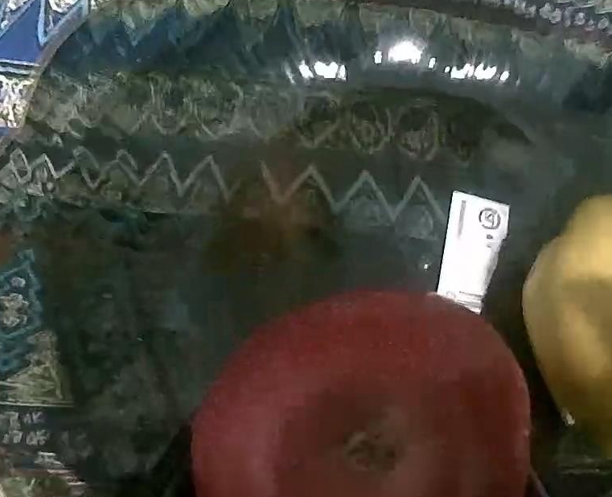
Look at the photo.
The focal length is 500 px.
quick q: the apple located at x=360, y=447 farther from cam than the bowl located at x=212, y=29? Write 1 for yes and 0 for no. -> 0
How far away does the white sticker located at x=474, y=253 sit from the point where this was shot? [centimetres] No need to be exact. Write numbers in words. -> fifteen centimetres
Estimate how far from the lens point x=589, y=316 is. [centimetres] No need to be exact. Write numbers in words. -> ten centimetres
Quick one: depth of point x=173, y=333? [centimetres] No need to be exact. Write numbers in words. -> fifteen centimetres
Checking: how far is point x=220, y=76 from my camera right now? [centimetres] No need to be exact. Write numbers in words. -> eighteen centimetres
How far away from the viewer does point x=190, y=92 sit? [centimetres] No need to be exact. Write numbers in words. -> eighteen centimetres
